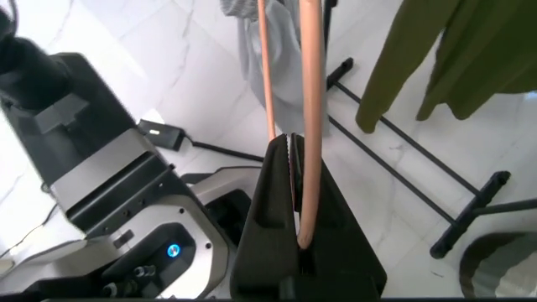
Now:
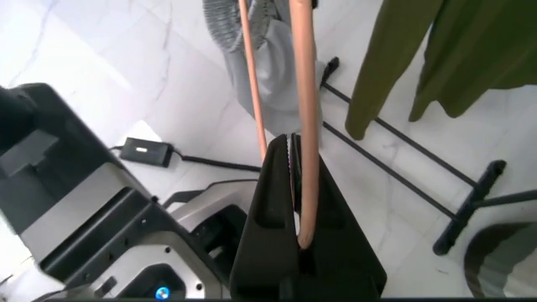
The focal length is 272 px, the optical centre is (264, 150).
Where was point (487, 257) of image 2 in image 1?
[482, 261]
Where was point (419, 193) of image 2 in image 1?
[421, 196]
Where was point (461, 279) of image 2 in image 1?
[455, 282]
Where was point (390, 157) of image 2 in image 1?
[395, 159]
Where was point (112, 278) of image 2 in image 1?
[129, 231]
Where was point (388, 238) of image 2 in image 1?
[386, 237]
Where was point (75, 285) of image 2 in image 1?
[95, 235]
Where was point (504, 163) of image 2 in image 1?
[509, 174]
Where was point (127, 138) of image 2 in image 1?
[141, 120]
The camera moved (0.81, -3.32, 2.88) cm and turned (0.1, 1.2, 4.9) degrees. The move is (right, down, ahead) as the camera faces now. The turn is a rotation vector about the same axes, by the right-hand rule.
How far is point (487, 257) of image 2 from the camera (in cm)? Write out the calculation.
In image 1: (482, 261)
Lens distortion: too large to triangulate
Estimated depth ~ 75.1 cm
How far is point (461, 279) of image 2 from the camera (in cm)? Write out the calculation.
In image 1: (455, 282)
Lens distortion: too large to triangulate
Estimated depth ~ 87.9 cm
